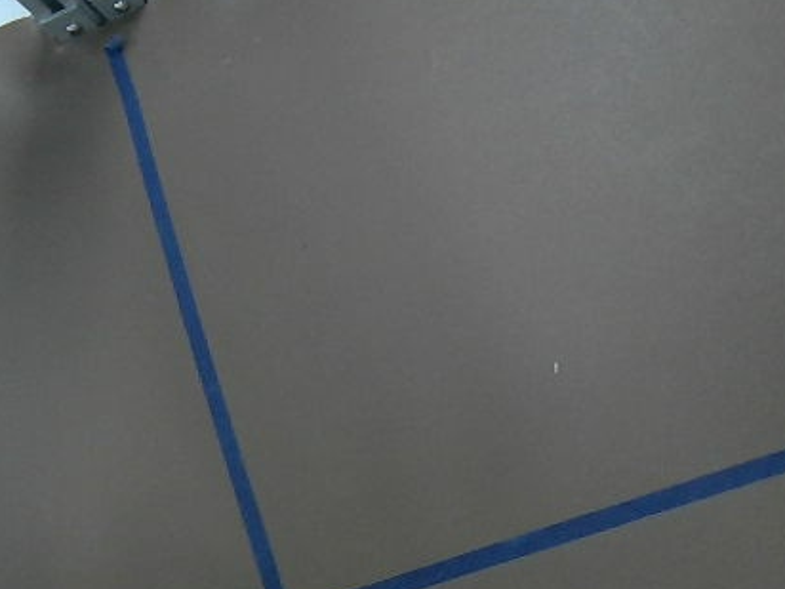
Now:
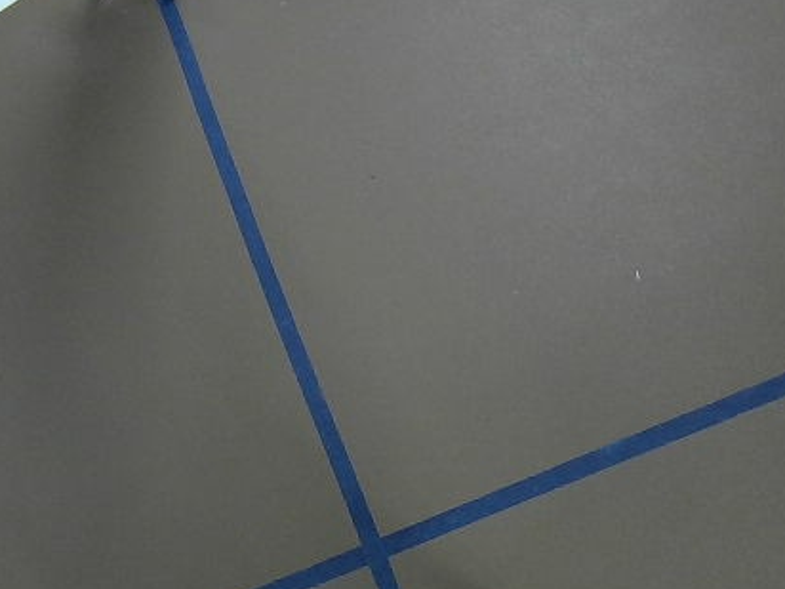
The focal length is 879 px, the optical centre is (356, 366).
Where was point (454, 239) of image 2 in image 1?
[381, 316]
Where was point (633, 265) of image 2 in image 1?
[553, 356]
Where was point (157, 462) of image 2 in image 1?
[86, 518]
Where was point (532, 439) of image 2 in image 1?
[441, 525]
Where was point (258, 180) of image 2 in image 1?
[197, 241]
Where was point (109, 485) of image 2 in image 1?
[41, 537]
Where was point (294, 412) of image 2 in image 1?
[217, 480]
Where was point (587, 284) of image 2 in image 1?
[506, 372]
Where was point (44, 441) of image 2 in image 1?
out of view
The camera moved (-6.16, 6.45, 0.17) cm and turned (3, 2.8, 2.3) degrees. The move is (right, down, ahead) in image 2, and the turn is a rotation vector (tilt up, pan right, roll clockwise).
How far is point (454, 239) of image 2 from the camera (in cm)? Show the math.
In image 1: (381, 316)
Lens distortion: small
Without the rotation = (381, 316) rotated by (-3, -2.8, -2.3) degrees = (337, 362)
Disparity in y = 362 - 239 = 123 px
Pixels from centre = 362 - 366 = -4 px
Depth = (focal length · move down - pixels from centre · move ahead) / disparity = (879 · 6.45 - (-4) · 0.17) / 123 = (5669.55 - (-0.68)) / 123 = 5670.23 / 123 = 46.1 cm
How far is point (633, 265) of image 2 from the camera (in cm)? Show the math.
In image 1: (553, 356)
Lens distortion: small
Without the rotation = (553, 356) rotated by (-3, -2.8, -2.3) degrees = (509, 395)
Disparity in y = 395 - 265 = 130 px
Pixels from centre = 395 - 366 = 29 px
Depth = (focal length · move down - pixels from centre · move ahead) / disparity = (879 · 6.45 - 29 · 0.17) / 130 = (5669.55 - 4.93) / 130 = 5664.62 / 130 = 43.6 cm
